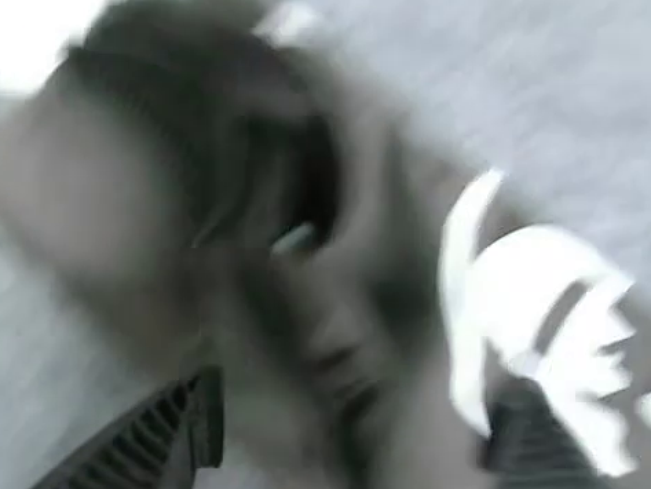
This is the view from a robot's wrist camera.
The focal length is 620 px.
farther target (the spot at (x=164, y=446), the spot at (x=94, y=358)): spot at (x=94, y=358)
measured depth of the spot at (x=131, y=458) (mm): 96
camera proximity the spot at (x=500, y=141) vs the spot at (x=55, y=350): spot at (x=55, y=350)
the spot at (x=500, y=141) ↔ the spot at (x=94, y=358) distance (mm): 155
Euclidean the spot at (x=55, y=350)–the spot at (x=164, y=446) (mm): 96
